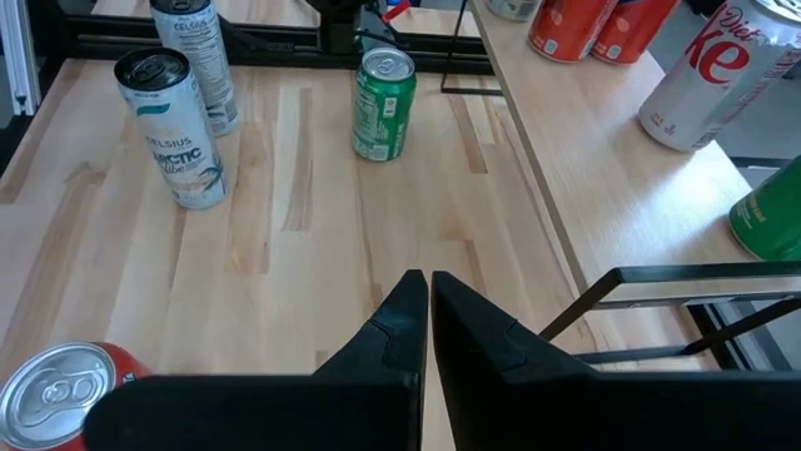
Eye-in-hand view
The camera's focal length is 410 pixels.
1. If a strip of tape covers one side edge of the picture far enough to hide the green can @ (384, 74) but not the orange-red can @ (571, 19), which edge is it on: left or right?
left
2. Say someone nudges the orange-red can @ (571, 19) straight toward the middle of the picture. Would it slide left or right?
left
